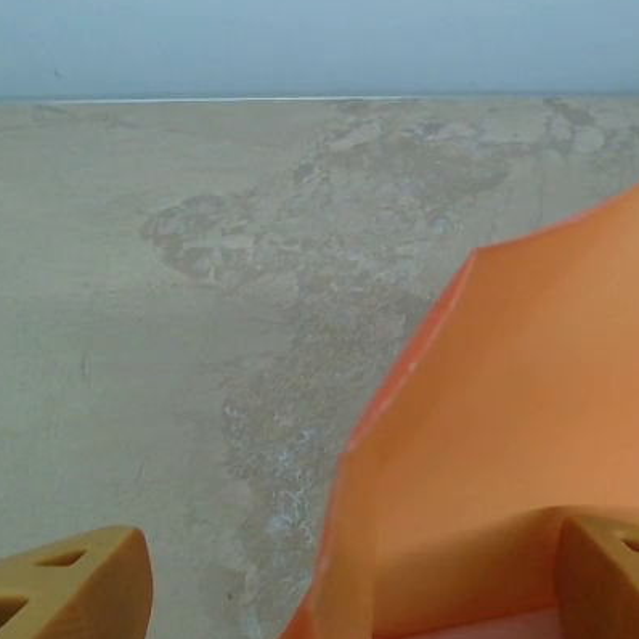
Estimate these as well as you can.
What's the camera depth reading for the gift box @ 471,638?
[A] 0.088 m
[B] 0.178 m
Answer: [A]
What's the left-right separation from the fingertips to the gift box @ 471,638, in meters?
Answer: Right: 0.017 m.
